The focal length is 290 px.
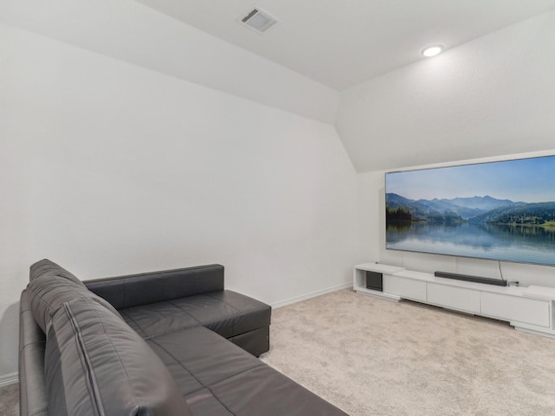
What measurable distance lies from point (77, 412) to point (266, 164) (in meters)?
3.35

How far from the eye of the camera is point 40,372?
881mm

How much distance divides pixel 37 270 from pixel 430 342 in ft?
10.3

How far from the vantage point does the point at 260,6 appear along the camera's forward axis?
2404mm

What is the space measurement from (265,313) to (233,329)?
32 cm

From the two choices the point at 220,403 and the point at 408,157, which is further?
the point at 408,157

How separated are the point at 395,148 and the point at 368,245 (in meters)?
1.61

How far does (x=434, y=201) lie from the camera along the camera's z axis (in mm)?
3948

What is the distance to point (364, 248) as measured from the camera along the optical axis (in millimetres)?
4898

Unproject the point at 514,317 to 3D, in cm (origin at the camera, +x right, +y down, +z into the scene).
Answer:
(244, 113, 303)

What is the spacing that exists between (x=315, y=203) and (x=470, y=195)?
6.40 feet

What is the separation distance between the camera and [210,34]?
2.75 m

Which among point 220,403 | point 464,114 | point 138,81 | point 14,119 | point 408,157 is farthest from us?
point 408,157

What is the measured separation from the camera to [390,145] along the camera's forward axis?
4325mm

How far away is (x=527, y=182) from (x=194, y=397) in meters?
3.80

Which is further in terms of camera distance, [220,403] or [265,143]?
[265,143]

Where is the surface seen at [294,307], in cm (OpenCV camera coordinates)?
(21, 127, 373)

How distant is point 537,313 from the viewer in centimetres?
288

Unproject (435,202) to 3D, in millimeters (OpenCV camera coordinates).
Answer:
(2122, -78, 3940)

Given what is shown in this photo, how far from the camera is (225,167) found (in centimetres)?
332

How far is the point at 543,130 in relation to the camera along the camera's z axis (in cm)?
313

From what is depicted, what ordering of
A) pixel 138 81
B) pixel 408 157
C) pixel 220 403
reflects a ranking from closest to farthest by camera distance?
pixel 220 403 < pixel 138 81 < pixel 408 157
